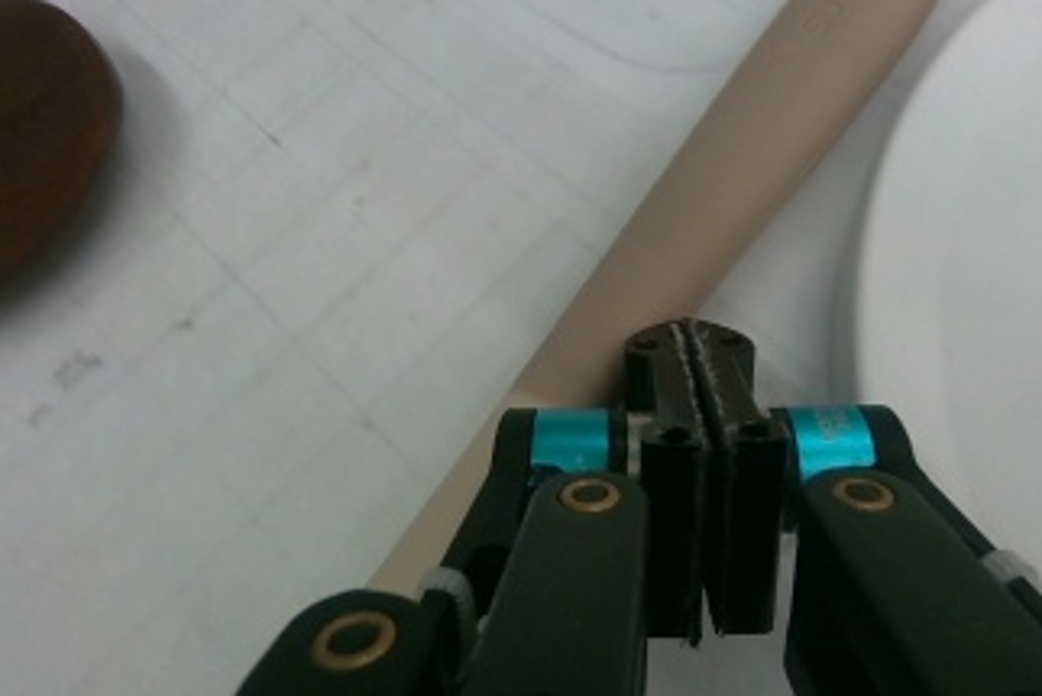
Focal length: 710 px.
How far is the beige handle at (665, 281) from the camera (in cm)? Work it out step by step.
Physical span ≈ 1.5 cm
Opposite edges: (615, 243), (698, 306)
Span in the image = √((698 − 615)² + (306 − 243)²) = 104 px
Depth = focal length × physical span ÷ span in the image = 710 × 1.5 ÷ 104 = 10.2 cm
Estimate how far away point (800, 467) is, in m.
0.075
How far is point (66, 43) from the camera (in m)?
0.134
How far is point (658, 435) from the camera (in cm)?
7.2
